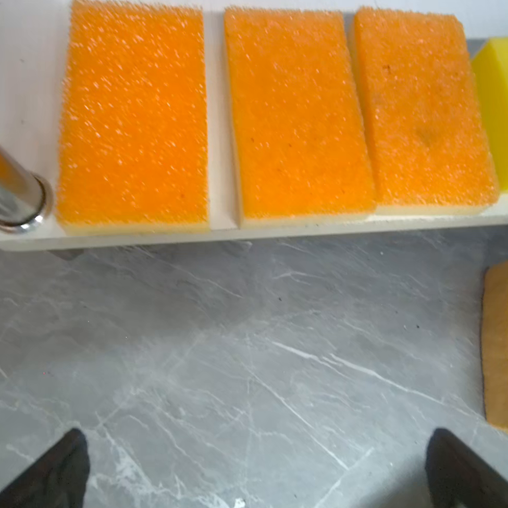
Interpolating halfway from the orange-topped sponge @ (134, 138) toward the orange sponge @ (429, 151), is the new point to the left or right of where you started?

Right

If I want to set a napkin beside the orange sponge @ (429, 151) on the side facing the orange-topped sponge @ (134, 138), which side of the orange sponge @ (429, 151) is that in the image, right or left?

Left

